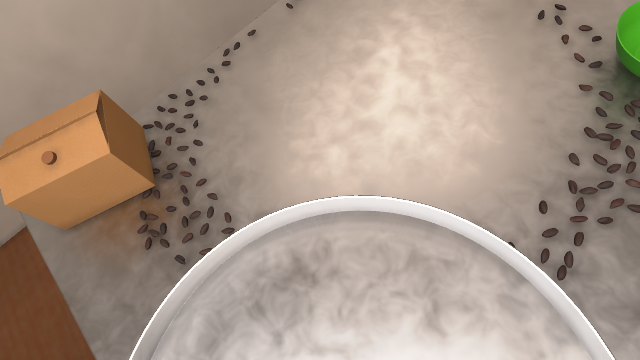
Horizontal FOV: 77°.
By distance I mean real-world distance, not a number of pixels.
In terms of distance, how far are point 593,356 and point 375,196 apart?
0.48m

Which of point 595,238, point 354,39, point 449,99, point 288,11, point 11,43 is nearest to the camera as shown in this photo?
point 595,238

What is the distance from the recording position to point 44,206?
3.249ft

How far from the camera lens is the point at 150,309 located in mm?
935

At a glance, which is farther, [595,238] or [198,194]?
[198,194]

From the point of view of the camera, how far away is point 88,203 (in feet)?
3.42

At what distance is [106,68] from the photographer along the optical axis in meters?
1.97

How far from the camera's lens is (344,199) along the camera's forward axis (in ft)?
2.92

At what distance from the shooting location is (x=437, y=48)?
1133 mm

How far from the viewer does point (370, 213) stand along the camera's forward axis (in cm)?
91.1

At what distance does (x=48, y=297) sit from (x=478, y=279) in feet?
6.62

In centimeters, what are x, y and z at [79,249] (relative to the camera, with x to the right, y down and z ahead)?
(-63.3, 18.3, 105.5)

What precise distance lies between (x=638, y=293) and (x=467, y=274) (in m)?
0.31

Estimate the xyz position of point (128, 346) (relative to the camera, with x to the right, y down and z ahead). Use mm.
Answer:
(-431, 375, 903)

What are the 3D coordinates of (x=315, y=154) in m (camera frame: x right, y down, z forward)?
(-0.012, -0.067, 1.046)

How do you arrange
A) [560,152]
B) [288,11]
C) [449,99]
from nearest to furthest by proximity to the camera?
[560,152], [449,99], [288,11]

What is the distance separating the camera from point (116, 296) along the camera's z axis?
968 mm

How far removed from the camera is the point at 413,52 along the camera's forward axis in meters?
1.14

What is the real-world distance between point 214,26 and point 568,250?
2.06m

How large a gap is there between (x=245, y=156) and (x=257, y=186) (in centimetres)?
10.5

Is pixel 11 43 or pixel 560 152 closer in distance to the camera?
pixel 560 152

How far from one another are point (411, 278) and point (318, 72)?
0.66m
